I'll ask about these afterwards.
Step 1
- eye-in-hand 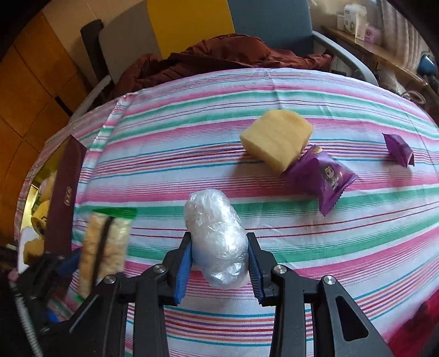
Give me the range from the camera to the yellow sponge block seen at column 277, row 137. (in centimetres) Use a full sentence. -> The distance from the camera to the yellow sponge block seen at column 277, row 137 comes out to 14.3 cm.
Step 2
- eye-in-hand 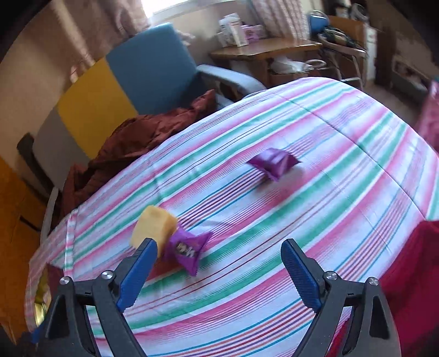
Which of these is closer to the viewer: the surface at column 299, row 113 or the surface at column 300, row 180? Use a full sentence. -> Of the two, the surface at column 299, row 113 and the surface at column 300, row 180, the one nearest the camera is the surface at column 300, row 180.
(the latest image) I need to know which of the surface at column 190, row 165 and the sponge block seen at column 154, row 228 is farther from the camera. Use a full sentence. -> Between the surface at column 190, row 165 and the sponge block seen at column 154, row 228, the one lying at greater depth is the surface at column 190, row 165.
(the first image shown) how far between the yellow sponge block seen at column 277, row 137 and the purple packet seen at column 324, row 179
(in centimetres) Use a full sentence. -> Taking depth into account, the yellow sponge block seen at column 277, row 137 and the purple packet seen at column 324, row 179 are 5.6 cm apart.
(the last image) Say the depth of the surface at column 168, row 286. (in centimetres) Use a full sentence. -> The distance between the lens and the surface at column 168, row 286 is 19.0 cm.
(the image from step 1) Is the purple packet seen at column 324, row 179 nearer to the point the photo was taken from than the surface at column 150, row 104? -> Yep.
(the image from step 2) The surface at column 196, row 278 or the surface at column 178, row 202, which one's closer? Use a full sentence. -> Weighing the surface at column 178, row 202 against the surface at column 196, row 278 for camera distance, the nearer is the surface at column 196, row 278.
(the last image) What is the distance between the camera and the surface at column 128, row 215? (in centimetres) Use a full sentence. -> The surface at column 128, row 215 has a depth from the camera of 28.1 cm.
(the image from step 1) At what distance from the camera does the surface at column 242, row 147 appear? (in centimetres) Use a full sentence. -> The camera is separated from the surface at column 242, row 147 by 18.7 cm.
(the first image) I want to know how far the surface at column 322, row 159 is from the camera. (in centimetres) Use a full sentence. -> The z-distance from the camera to the surface at column 322, row 159 is 12.6 cm.
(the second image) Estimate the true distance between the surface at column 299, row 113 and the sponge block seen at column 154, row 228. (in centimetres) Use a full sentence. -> The actual distance between the surface at column 299, row 113 and the sponge block seen at column 154, row 228 is close to 32.9 cm.
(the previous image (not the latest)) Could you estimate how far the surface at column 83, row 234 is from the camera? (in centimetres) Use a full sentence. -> The camera sees the surface at column 83, row 234 at a depth of 17.7 cm.
